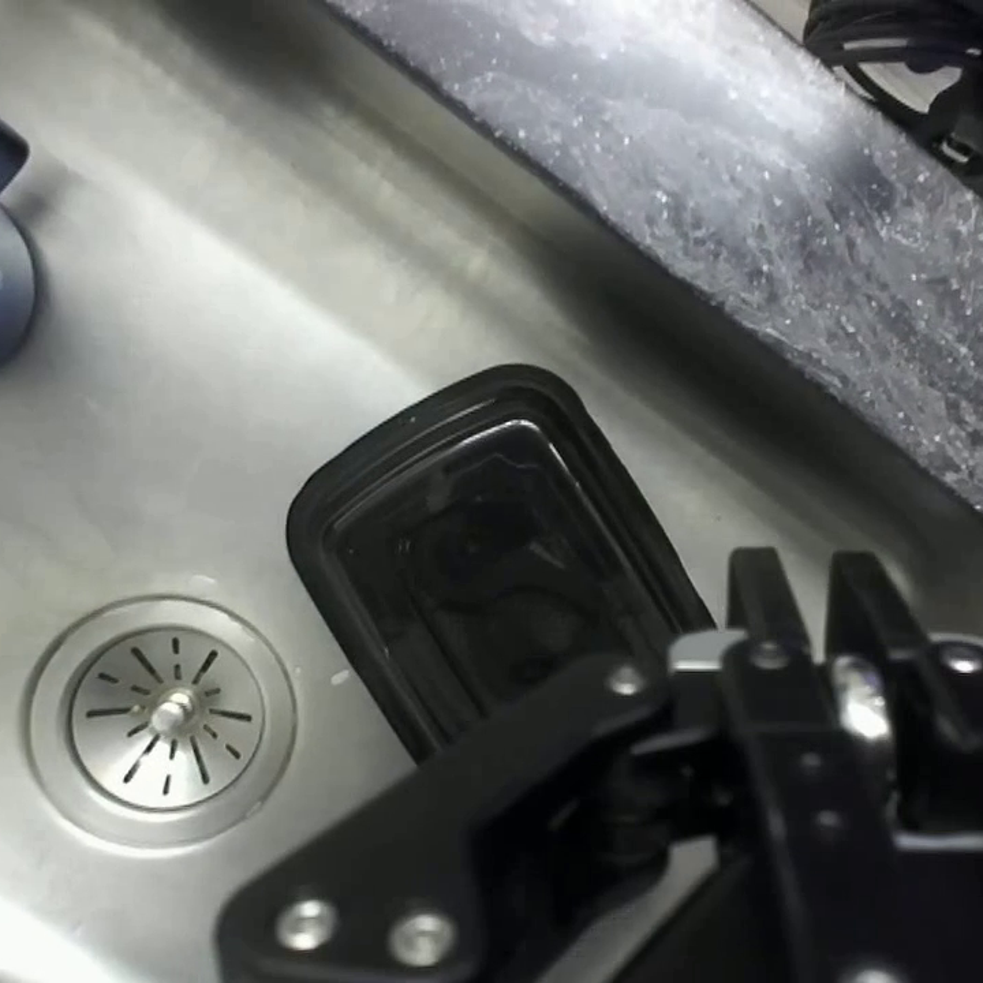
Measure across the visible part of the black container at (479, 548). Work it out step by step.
True span ≈ 15.4 cm
Opposite edges: (346, 652), (632, 482)
Span in the image = √((632 − 346)² + (652 − 482)²) = 333 px
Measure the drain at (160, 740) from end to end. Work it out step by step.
True span ≈ 11.8 cm
Opposite edges: (160, 598), (160, 844)
Span in the image = 844 − 598 = 246 px
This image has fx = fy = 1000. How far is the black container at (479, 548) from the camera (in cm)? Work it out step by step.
Distance = focal length × true span ÷ span in the image = 1000 × 15.4 ÷ 333 = 46.2 cm
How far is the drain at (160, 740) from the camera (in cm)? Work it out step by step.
Distance = focal length × true span ÷ span in the image = 1000 × 11.8 ÷ 246 = 48.0 cm
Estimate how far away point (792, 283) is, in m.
0.34
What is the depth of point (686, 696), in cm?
12.6
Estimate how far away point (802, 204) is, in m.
0.34
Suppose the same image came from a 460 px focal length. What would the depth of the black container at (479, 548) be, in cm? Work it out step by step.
Distance = focal length × true span ÷ span in the image = 460 × 15.4 ÷ 333 = 21.3 cm
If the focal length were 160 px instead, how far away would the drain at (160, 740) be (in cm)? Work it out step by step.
Distance = focal length × true span ÷ span in the image = 160 × 11.8 ÷ 246 = 7.7 cm
